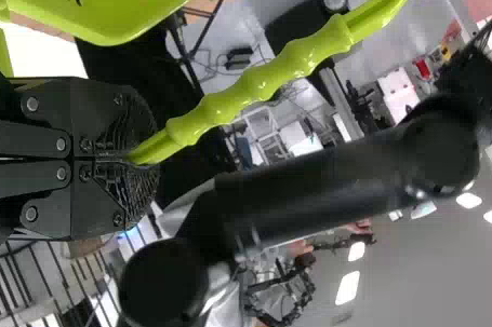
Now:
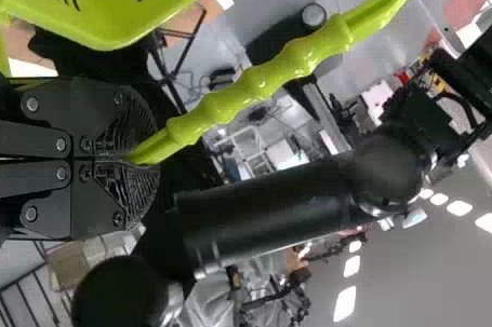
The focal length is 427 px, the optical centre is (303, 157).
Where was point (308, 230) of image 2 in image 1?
moved
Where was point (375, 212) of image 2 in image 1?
moved
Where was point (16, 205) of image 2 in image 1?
on the gripper
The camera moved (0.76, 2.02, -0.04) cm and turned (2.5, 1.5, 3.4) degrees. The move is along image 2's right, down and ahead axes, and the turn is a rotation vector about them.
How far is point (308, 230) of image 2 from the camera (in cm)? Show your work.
In image 1: it moved, so can't triangulate
Depth ≈ 38.2 cm
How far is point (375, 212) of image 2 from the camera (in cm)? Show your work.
In image 1: it moved, so can't triangulate
Depth ≈ 38.4 cm
